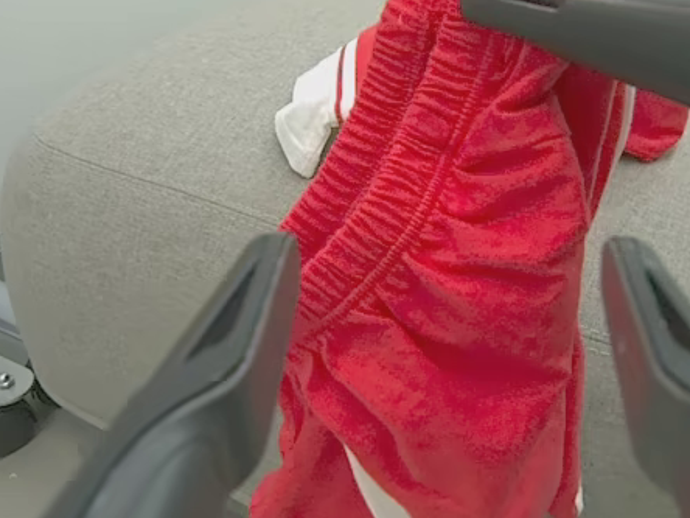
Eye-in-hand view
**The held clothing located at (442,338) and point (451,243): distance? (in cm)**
About 2.5 centimetres

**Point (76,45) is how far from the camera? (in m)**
About 0.873 metres

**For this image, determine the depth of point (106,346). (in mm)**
About 518 millimetres

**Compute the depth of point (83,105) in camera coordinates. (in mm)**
About 532 millimetres

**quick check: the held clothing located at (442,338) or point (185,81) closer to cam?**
The held clothing located at (442,338)

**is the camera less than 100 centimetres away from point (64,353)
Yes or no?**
Yes

